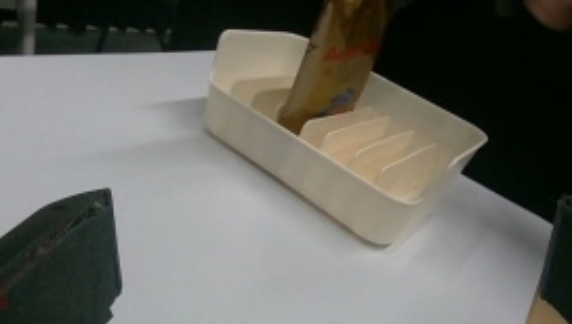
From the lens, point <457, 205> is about 19.2in away.
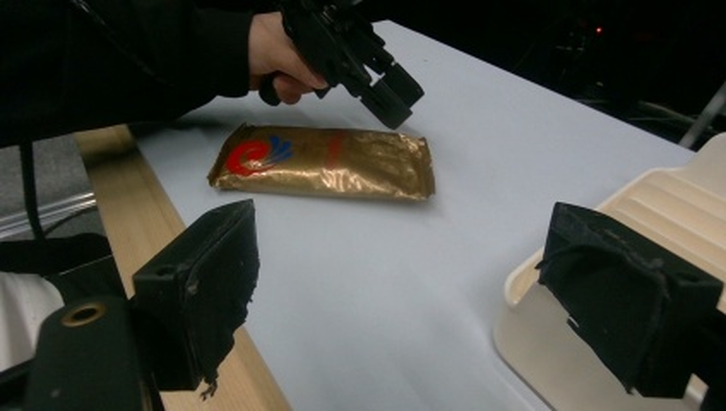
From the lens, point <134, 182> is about 14.0in away.
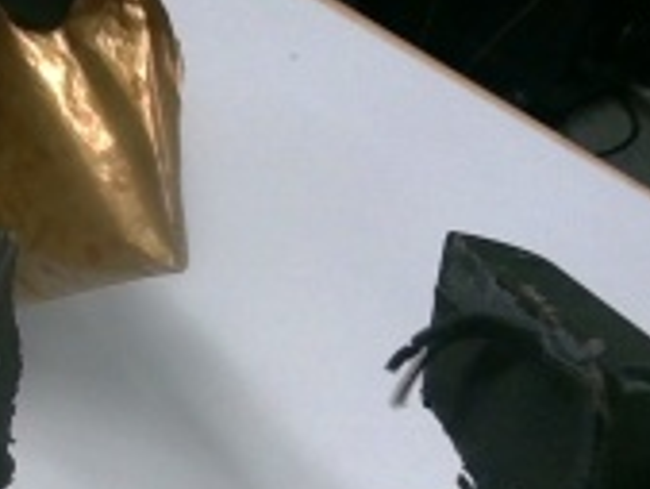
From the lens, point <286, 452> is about 13.6in away.
